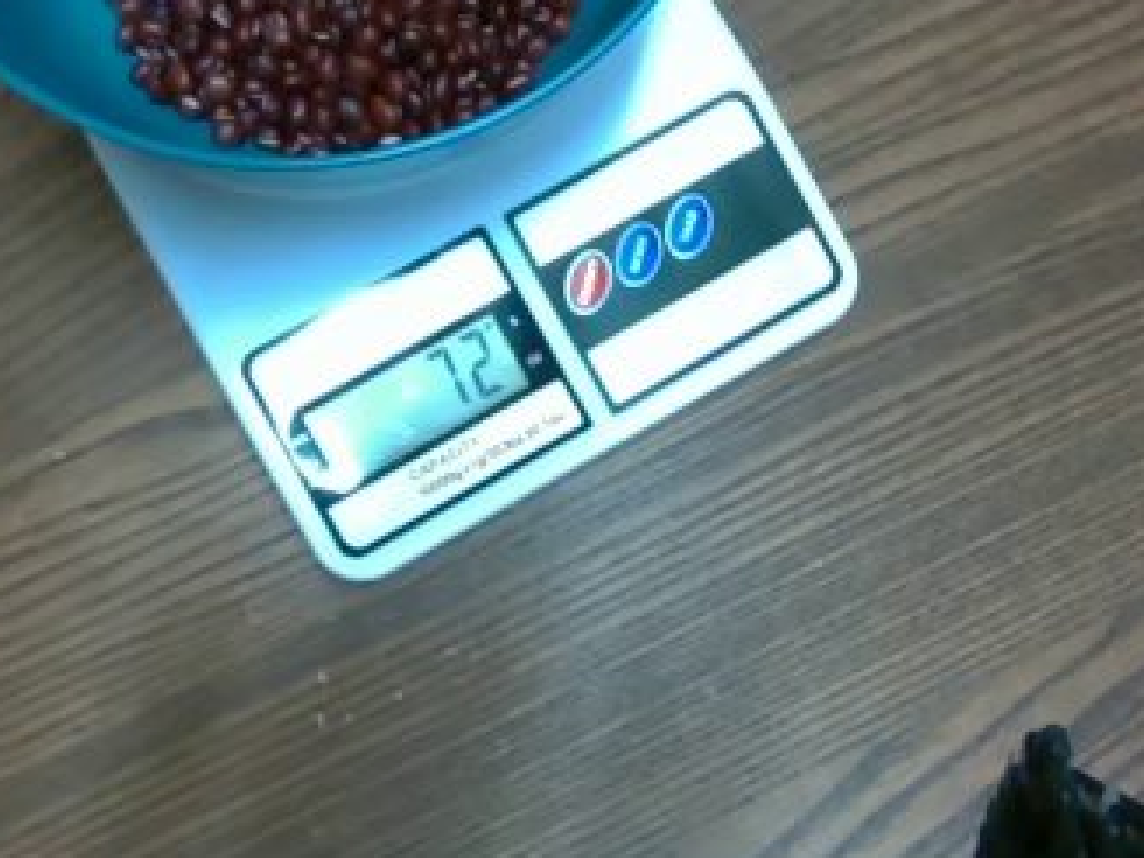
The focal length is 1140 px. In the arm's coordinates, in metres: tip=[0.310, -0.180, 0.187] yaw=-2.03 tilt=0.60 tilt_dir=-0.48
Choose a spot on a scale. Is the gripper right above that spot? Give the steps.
Scale: at (530, 372)
Spot straight below the gripper: (450, 650)
Gap right in the image ≈ 0.019 m
Gap up in the image ≈ 0.067 m
Image right, in the arm's axes = (cos(yaw), sin(yaw)) = (cos(-2.03), sin(-2.03)) = (-0.443, -0.896)
Image up, in the arm's axes = (-sin(yaw), cos(yaw)) = (0.896, -0.443)
Move = gap right * image right + gap up * image up = 0.019 * (-0.443, -0.896) + 0.067 * (0.896, -0.443) = (0.052, -0.047) m
Goal = tip + move = (0.310, -0.180) + (0.052, -0.047) = (0.362, -0.227) m
Distance to move = sqrt(0.052^2 + (-0.047)^2) = 0.070 m
Lined up (within 0.02 m)? 0.070 >= 0.02, so no
